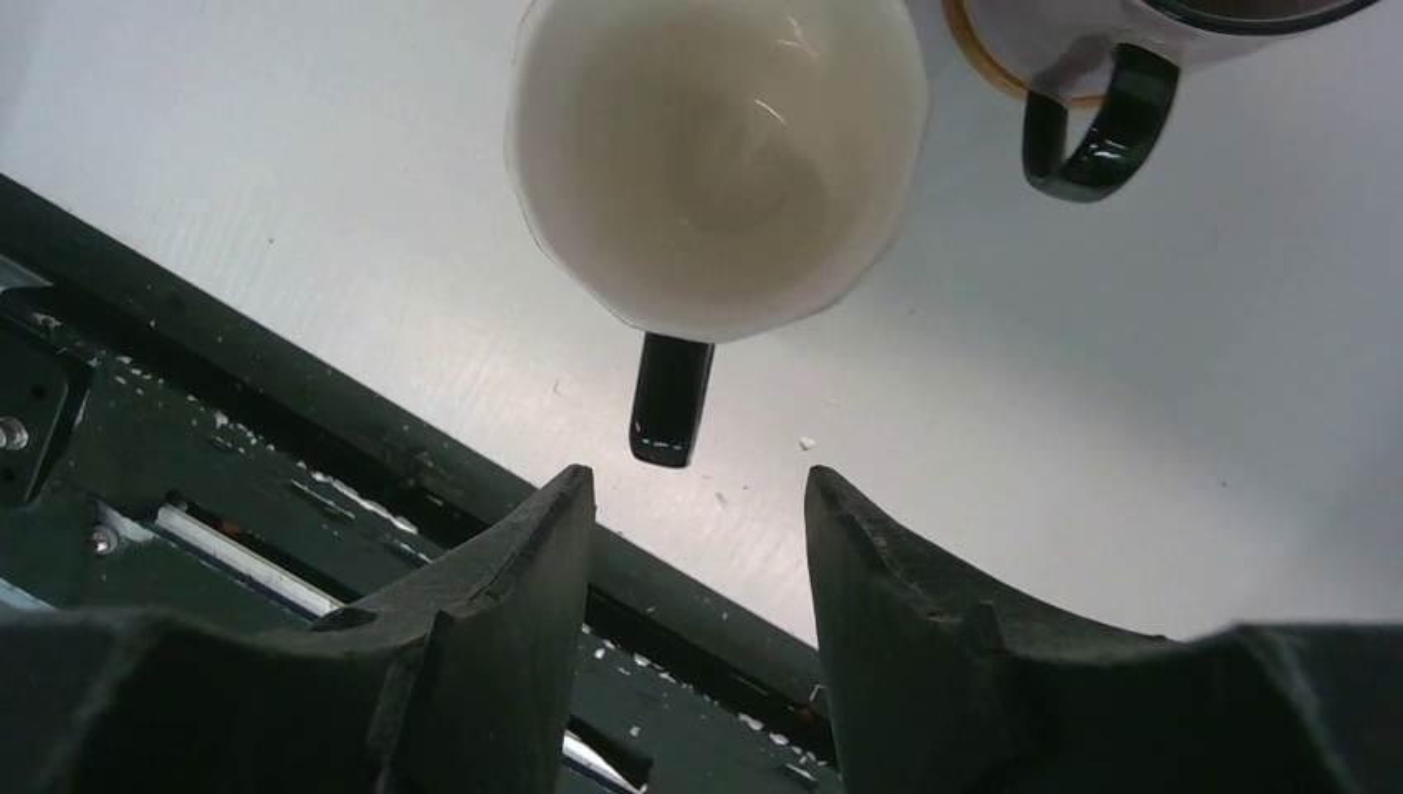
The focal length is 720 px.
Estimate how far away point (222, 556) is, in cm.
29.5
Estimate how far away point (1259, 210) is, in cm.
23.9
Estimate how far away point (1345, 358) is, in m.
0.247
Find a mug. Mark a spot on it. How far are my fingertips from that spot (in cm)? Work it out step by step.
Where the fingertips would meet: pixel (699, 478), depth ~ 14.9 cm
Mug: pixel (684, 157), depth ~ 15.3 cm
Ahead = object depth - fingertip depth = 15.3 - 14.9 = 0.4 cm
Right of the fingertips ~ -0.3 cm
Down from the fingertips ~ -6.8 cm
Total distance = sqrt(ahead**2 + right**2 + down**2) = sqrt(0.4**2 + (-0.3)**2 + (-6.8)**2) = 6.8 cm
